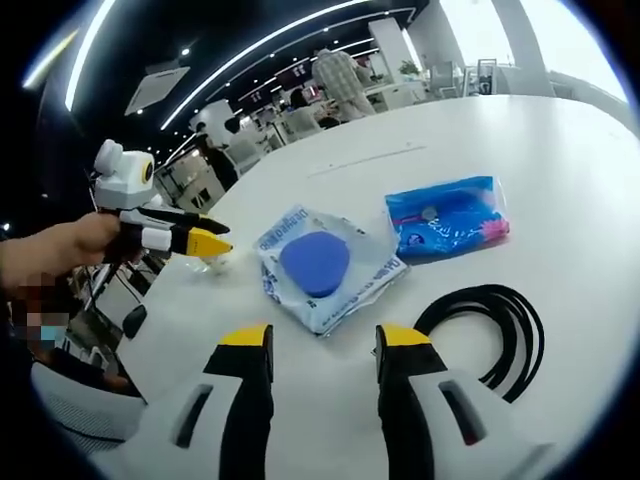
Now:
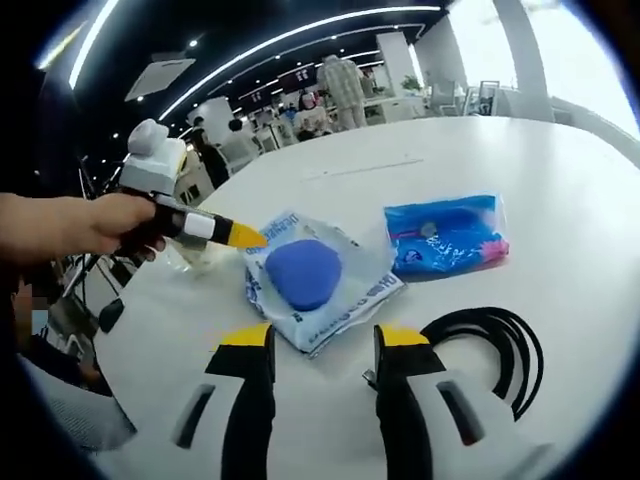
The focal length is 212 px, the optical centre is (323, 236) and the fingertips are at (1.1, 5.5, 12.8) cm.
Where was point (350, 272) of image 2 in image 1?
[358, 258]
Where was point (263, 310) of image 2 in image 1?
[280, 300]
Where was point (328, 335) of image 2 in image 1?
[339, 317]
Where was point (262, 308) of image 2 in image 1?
[279, 298]
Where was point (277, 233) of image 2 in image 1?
[288, 228]
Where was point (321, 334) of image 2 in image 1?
[333, 317]
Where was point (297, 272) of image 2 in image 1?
[309, 263]
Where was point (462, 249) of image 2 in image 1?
[463, 230]
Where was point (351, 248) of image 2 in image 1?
[357, 236]
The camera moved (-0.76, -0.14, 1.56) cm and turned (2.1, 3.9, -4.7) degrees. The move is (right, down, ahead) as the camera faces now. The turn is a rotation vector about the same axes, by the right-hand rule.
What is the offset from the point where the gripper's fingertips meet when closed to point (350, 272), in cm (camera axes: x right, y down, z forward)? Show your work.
In image 1: (358, 258)
Lens distortion: too large to triangulate
Estimated depth ≈ 20.7 cm
Right of the camera = (x - centre x) × depth / focal length = (350 - 323) × 20.7 / 212 = 2.6 cm
Down from the camera = (y - centre y) × depth / focal length = (272 - 236) × 20.7 / 212 = 3.5 cm
From the fingertips = (right, down, depth) - fingertips = (2.6, 3.5, 20.7) - (1.1, 5.5, 12.8) = (1.5, -2.0, 7.9) cm
Would closing now pinch that exact spot? no
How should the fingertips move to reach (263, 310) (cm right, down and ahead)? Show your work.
In image 1: (280, 300)
Lens distortion: small
With the camera's turn undone = (280, 300) rotated by (-2.1, -3.9, 4.7) degrees = (259, 305)
Disparity in y = 305 - 310 = -5 px, too small to triangulate
Estimated depth ≈ 19.9 cm
Right of the camera ≈ -6.0 cm
Down from the camera ≈ 7.5 cm
From the fingertips = (right, down, depth) - fingertips = (-6.0, 7.5, 19.9) - (1.1, 5.5, 12.8) = (-7.1, 2.0, 7.1) cm
Would closing now pinch that exact spot? no
